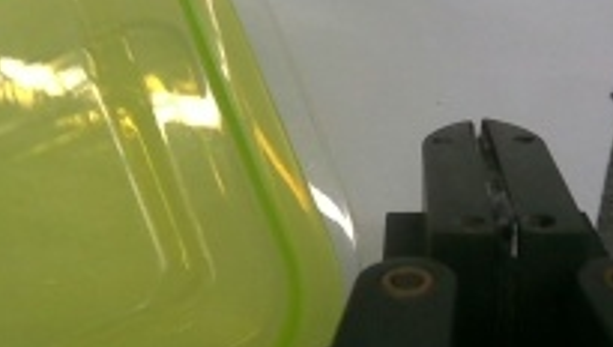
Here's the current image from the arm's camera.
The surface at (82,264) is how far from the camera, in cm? 16.5cm
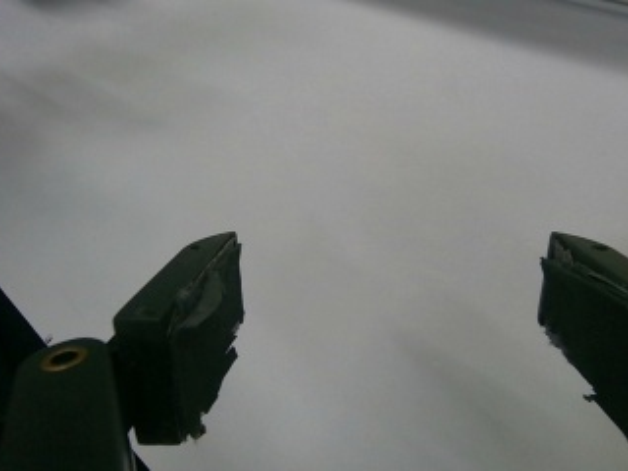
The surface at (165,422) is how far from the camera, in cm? 7.1cm
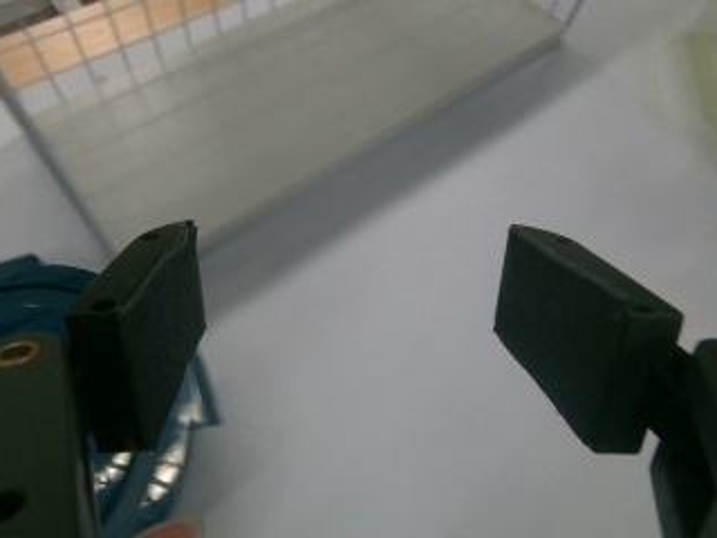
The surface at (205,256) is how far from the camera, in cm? 28.8cm
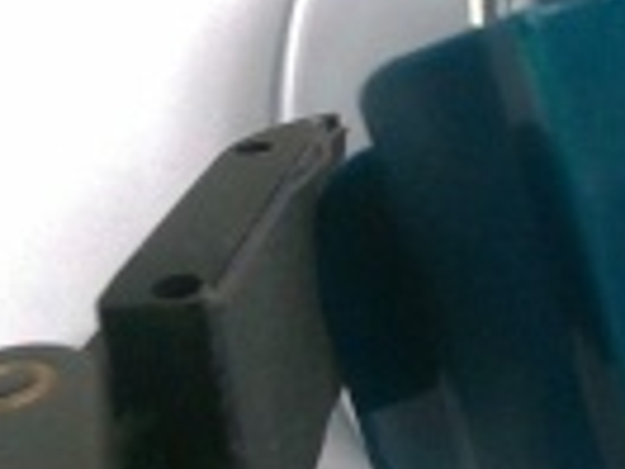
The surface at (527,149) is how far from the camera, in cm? 7.4cm
